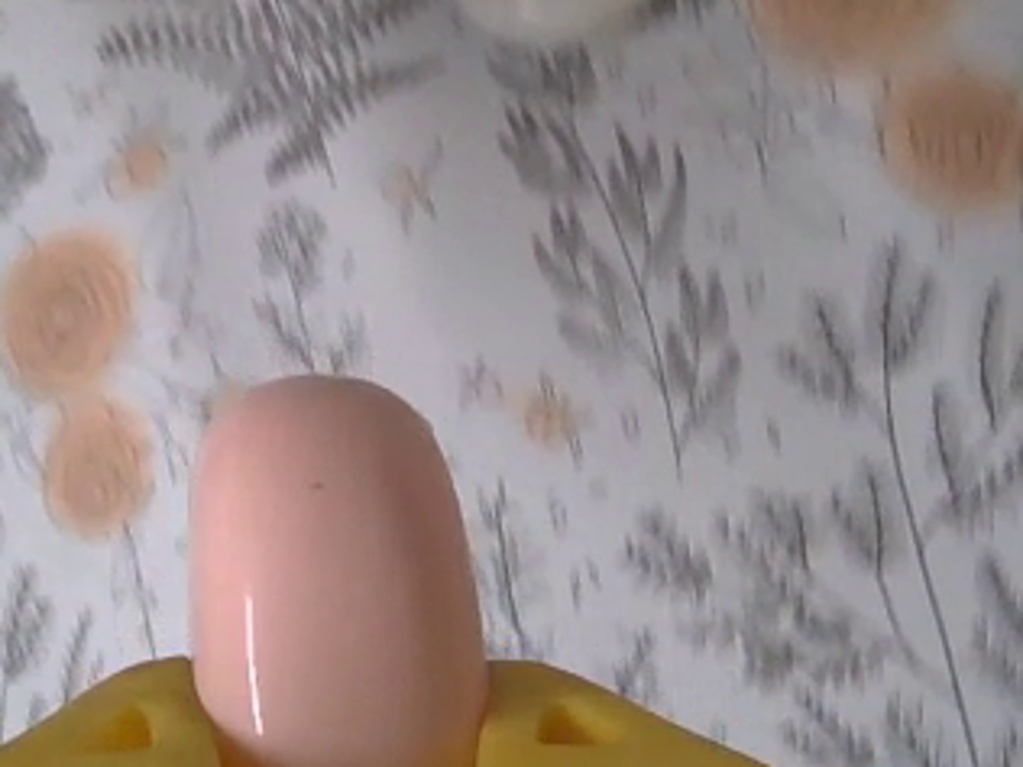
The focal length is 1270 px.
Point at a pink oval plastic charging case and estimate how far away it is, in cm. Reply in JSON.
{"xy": [325, 600], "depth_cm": 8.2}
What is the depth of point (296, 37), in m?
0.311
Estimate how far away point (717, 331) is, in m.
0.255
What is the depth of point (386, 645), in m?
0.080
